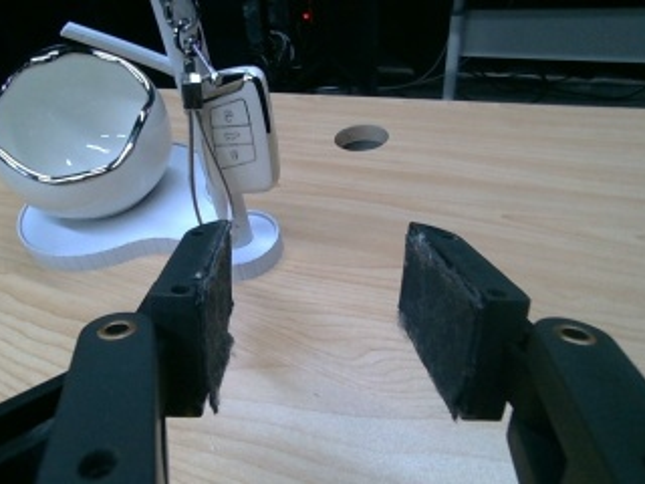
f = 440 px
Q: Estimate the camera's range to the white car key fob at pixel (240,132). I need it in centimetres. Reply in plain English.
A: About 21.9 cm.
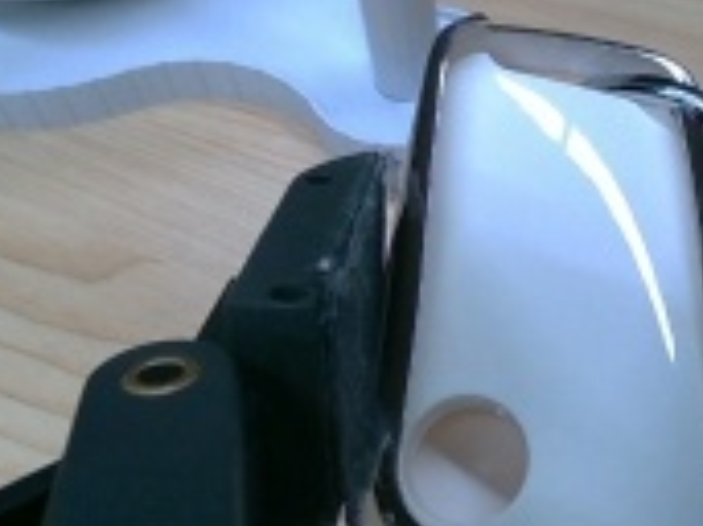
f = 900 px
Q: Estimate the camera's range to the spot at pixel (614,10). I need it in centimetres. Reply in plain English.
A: About 27.2 cm.
